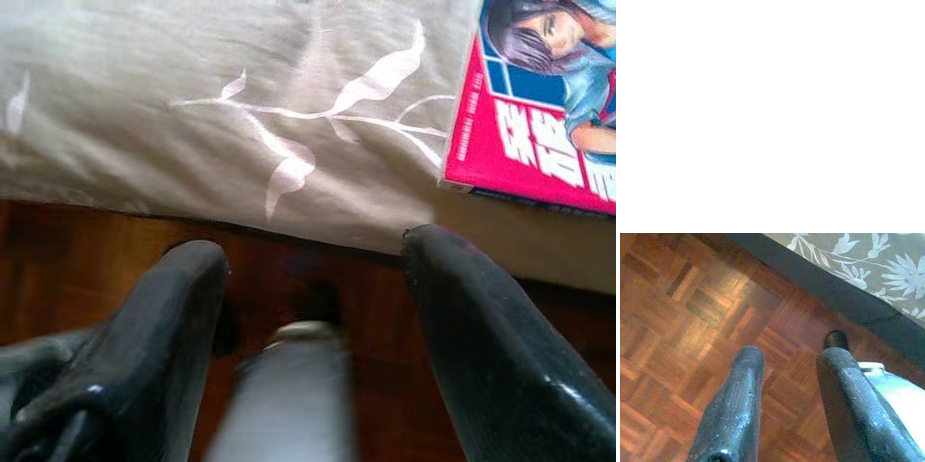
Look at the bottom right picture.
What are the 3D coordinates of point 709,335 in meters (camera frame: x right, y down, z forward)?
(-0.204, -0.040, 0.652)

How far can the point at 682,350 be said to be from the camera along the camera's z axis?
65.8 cm

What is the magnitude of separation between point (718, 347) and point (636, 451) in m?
0.451

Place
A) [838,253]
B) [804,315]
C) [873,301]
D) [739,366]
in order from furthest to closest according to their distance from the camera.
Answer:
[804,315] > [873,301] > [838,253] > [739,366]

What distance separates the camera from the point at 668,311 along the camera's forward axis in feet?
2.161

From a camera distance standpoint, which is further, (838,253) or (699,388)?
(699,388)

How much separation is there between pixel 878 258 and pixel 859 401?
264 millimetres

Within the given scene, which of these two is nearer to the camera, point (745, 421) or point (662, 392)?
point (745, 421)

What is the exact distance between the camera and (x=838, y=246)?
0.905 feet

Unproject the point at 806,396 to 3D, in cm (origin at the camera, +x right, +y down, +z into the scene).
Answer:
(10.7, 15.8, 64.2)

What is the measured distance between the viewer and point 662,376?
66.7cm

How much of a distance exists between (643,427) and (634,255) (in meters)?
0.574

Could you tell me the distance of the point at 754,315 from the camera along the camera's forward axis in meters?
0.642

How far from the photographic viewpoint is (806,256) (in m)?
0.326

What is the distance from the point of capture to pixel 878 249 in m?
0.249

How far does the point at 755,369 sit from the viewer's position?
0.079 meters

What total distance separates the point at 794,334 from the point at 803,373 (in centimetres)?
12.4

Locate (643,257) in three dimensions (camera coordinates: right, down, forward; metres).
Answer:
(-0.428, -0.299, 0.663)

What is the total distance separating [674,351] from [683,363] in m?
0.051

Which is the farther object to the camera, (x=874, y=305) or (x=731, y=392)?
(x=874, y=305)

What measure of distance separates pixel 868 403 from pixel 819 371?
4.2cm

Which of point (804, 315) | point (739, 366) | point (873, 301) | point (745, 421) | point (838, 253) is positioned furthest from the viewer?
point (804, 315)

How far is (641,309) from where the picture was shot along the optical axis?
663 mm
